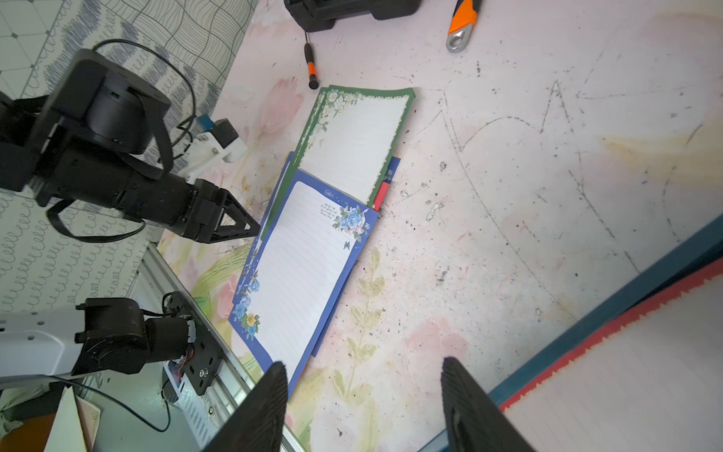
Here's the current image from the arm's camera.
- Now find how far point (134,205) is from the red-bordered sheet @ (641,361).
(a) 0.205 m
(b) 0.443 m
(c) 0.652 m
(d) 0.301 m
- (b)
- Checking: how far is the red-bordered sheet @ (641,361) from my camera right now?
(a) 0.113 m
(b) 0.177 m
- (b)
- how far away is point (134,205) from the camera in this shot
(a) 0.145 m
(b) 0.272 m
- (b)
